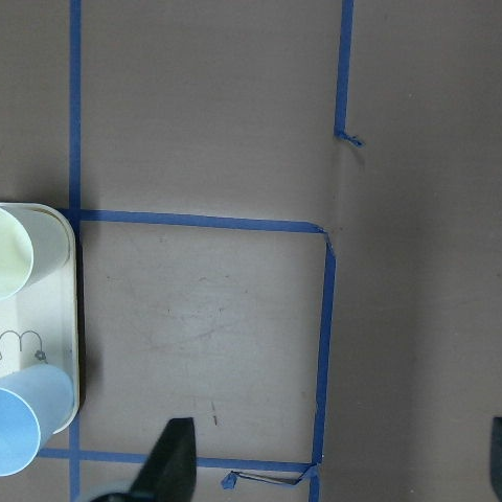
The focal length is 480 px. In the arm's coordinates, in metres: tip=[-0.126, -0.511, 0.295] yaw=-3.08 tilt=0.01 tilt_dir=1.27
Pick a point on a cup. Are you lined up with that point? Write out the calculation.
Cup: at (41, 410)
Going straight down, the gripper lands at: (324, 277)
Error right in the picture ≈ -0.234 m
Error up in the picture ≈ -0.098 m
Picture right, in the arm's axes = (cos(yaw), sin(yaw)) = (cos(-3.08), sin(-3.08)) = (-0.998, -0.062)
Picture up, in the arm's axes = (-sin(yaw), cos(yaw)) = (0.062, -0.998)
Move = error right × picture right + error up × picture up = -0.234 × (-0.998, -0.062) + (-0.098) × (0.062, -0.998) = (0.227, 0.112) m
New position = tip + move = (-0.126, -0.511) + (0.227, 0.112) = (0.101, -0.399) m
Length of the move = √(0.227² + 0.112²) = 0.253 m
Lined up (within 0.02 m)? 0.253 ≥ 0.02, so no
